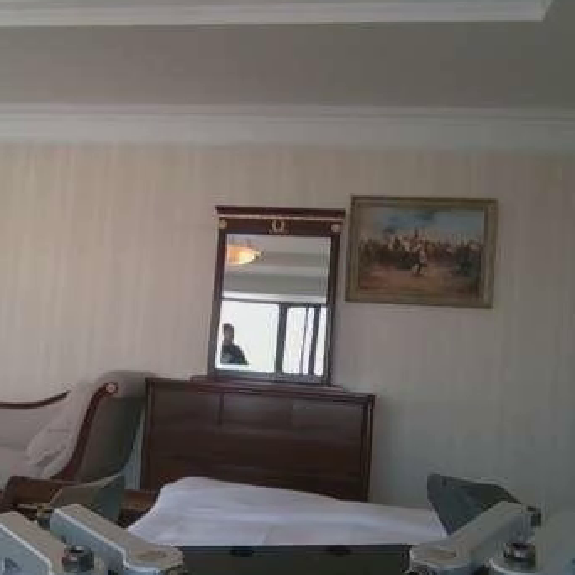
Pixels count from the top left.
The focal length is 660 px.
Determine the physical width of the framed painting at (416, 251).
0.80 m
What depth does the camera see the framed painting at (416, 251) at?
3.72 m
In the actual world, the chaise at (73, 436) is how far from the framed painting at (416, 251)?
2.10 m
